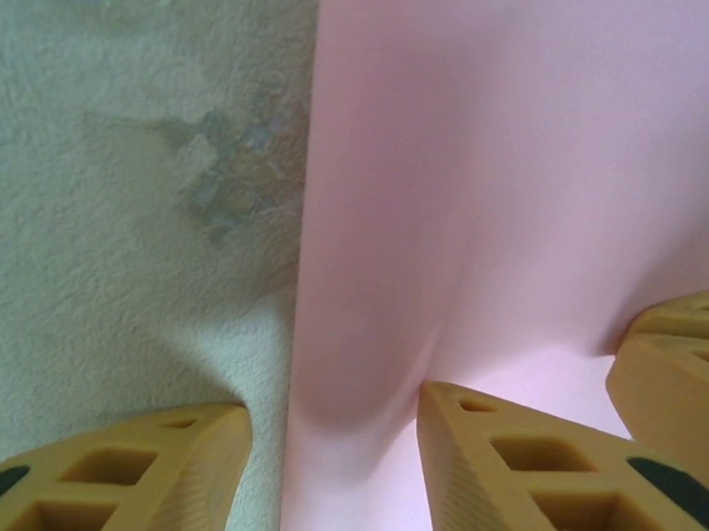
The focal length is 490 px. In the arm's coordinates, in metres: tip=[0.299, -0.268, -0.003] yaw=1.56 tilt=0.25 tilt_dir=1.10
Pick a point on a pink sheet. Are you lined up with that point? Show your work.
Pink sheet: at (517, 146)
Where the gripper would land: (320, 405)
Gap right in the picture ≈ 0.028 m
Gap up in the picture ≈ 0.052 m
Picture right, in the arm's axes = (cos(yaw), sin(yaw)) = (cos(1.56), sin(1.56)) = (0.011, 1.000)
Picture up, in the arm's axes = (-sin(yaw), cos(yaw)) = (-1.000, 0.011)
Move = gap right · picture right + gap up · picture up = 0.028 · (0.011, 1.000) + 0.052 · (-1.000, 0.011) = (-0.052, 0.029) m
Target = tip + move = (0.299, -0.268) + (-0.052, 0.029) = (0.247, -0.239) m
Distance to move = √((-0.052)² + 0.029²) = 0.060 m
Lined up (within 0.02 m)? 0.060 ≥ 0.02, so no
